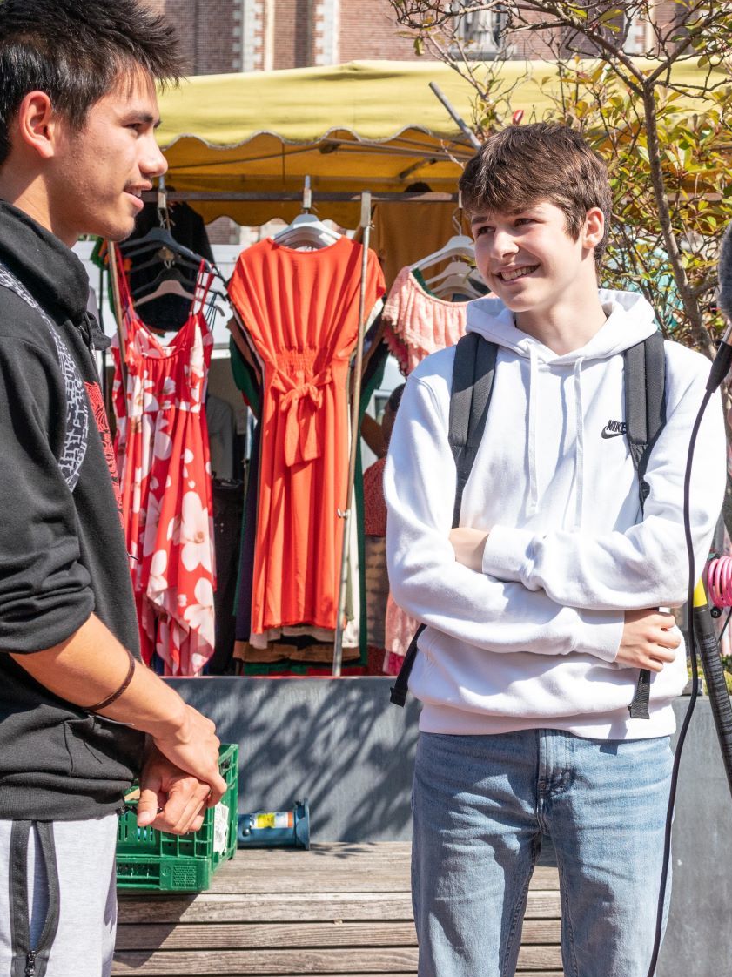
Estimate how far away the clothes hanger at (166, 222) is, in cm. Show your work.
Edge pixels: (135, 218), (209, 241)
True size ≈ 29.3 cm
Apparent size = √((209 - 135)² + (241 - 218)²) = 77 px
Focal length ≈ 1790 px
Depth = focal length × true size / apparent size = 1790 × 29.3 / 77 = 681.1 cm
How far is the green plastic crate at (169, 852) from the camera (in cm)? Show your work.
Edge pixels: (235, 746), (119, 890)
True size ≈ 45.4 cm
Apparent size = √((235 - 119)² + (890 - 746)²) = 185 px
Depth = focal length × true size / apparent size = 1790 × 45.4 / 185 = 439.3 cm
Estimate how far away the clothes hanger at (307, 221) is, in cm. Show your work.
Edge pixels: (311, 177), (277, 244)
True size ≈ 28.2 cm
Apparent size = √((311 - 277)² + (244 - 177)²) = 75 px
Depth = focal length × true size / apparent size = 1790 × 28.2 / 75 = 673.0 cm
